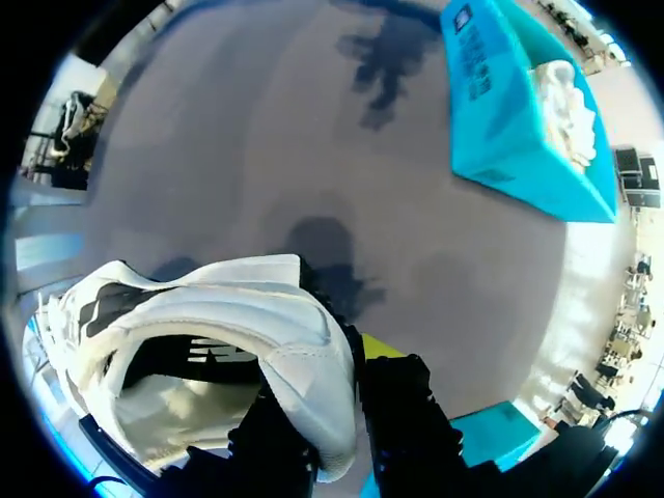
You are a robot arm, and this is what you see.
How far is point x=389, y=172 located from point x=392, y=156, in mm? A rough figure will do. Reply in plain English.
The estimated distance from point x=392, y=156 to point x=389, y=172 is 21 mm.

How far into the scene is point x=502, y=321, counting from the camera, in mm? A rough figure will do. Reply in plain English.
From the look of it, point x=502, y=321 is 273 mm from the camera.

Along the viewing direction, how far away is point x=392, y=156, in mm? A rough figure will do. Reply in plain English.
The camera's distance to point x=392, y=156 comes out to 224 mm.

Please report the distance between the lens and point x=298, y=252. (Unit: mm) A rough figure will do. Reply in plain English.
Seen from the camera, point x=298, y=252 lies at a depth of 228 mm.

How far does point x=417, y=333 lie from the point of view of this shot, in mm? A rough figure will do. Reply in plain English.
The range from the camera to point x=417, y=333 is 256 mm.

